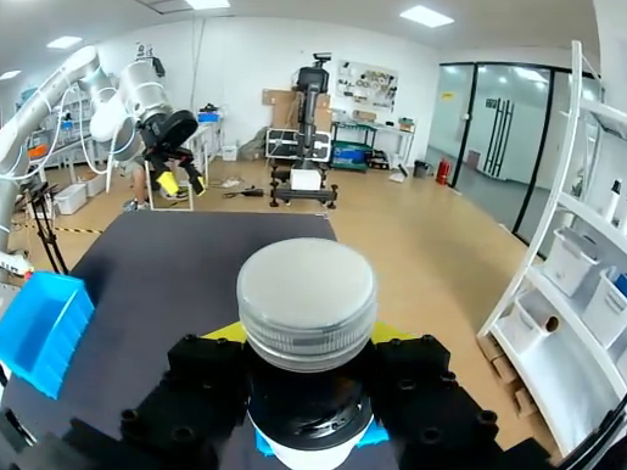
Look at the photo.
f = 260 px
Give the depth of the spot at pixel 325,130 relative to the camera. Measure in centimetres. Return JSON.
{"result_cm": 352}
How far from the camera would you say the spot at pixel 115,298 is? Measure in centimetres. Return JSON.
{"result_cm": 39}
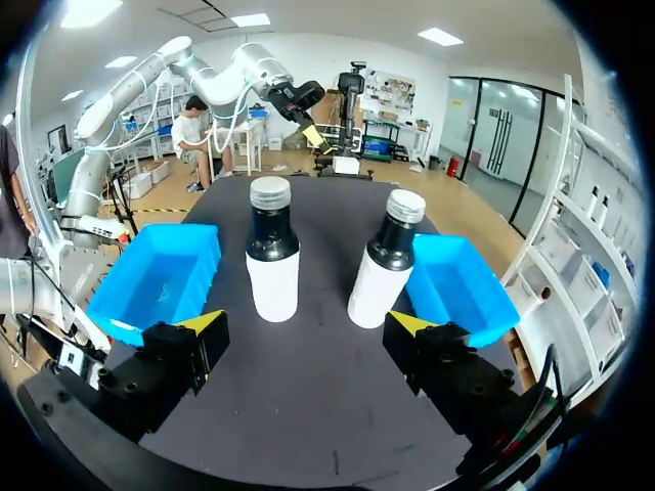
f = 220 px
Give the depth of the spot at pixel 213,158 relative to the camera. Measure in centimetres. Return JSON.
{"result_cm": 231}
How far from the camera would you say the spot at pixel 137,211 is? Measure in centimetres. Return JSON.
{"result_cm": 186}
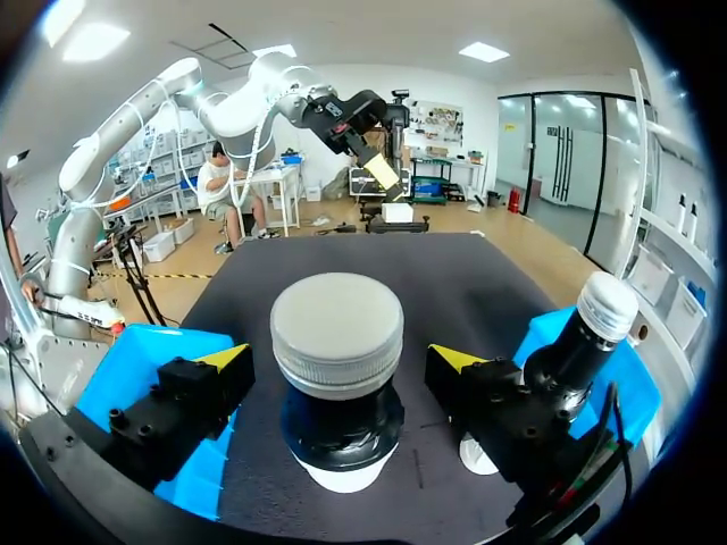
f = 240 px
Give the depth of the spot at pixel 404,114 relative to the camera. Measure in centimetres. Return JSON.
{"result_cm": 201}
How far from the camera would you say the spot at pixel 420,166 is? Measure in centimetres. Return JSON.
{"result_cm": 378}
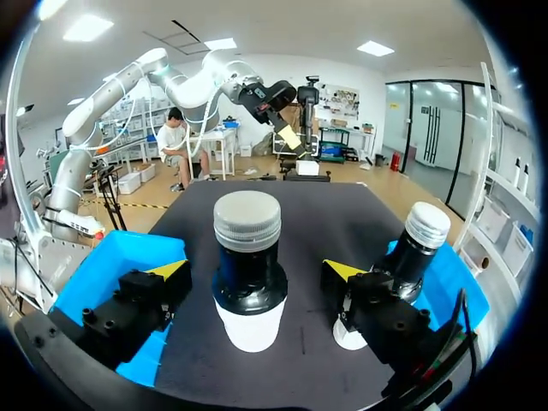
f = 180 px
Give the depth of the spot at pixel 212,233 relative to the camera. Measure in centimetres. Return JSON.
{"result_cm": 39}
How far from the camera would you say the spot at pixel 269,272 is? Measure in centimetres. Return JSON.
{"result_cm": 11}
